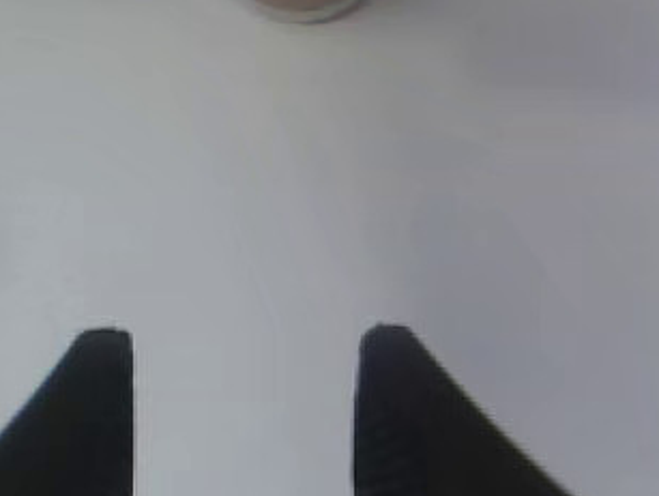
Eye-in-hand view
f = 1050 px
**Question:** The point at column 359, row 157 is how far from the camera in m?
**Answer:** 0.354

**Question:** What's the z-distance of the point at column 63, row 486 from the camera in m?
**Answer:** 0.085

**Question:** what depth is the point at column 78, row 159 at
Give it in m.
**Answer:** 0.351

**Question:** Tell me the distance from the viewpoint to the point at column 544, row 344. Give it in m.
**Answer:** 0.351

